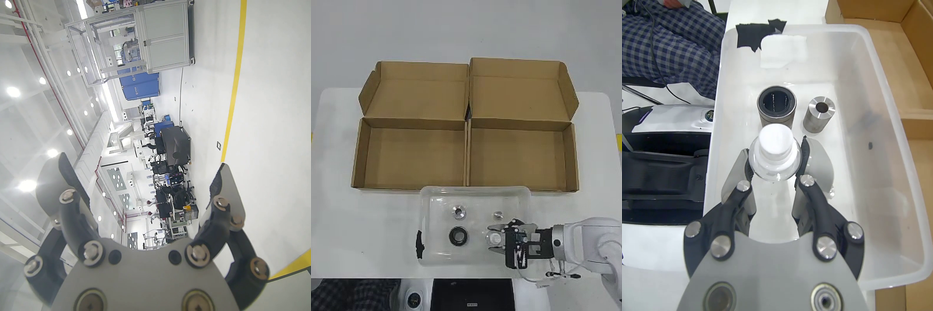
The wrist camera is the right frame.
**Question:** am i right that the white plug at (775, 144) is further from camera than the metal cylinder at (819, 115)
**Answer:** No

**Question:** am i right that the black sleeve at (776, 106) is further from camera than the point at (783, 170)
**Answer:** Yes

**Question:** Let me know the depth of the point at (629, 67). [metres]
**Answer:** Looks like 0.386 metres.

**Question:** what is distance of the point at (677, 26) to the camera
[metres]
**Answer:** Its depth is about 0.412 metres.

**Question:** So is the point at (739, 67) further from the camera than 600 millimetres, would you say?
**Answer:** No

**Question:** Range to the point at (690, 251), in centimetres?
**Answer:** 6.3 centimetres from the camera.

